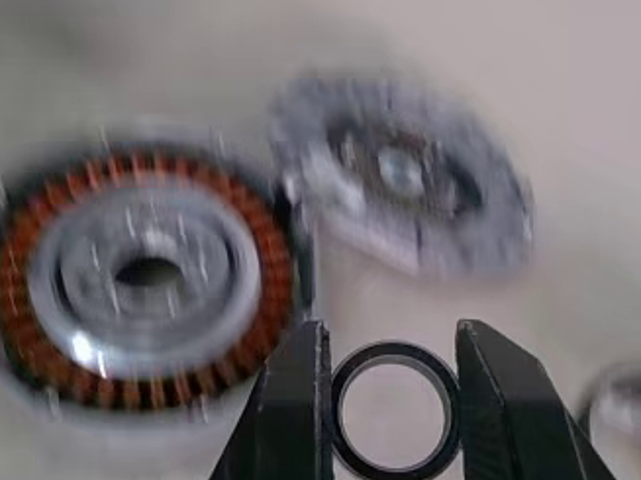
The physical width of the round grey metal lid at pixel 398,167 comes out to 87 mm.
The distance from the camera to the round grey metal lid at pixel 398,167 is 234 mm.
